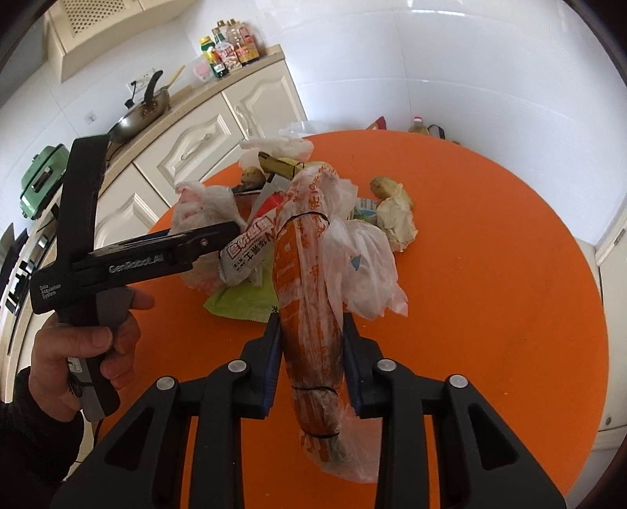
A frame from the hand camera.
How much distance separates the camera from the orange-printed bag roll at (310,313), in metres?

Estimated at 0.101 metres.

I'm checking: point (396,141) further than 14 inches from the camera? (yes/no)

no

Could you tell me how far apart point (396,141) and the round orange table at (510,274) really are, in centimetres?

I'd say 20.3 centimetres.

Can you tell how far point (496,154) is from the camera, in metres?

Roughly 0.722 metres from the viewpoint.

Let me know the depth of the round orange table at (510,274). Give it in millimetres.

131 millimetres from the camera.

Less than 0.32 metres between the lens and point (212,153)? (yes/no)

no

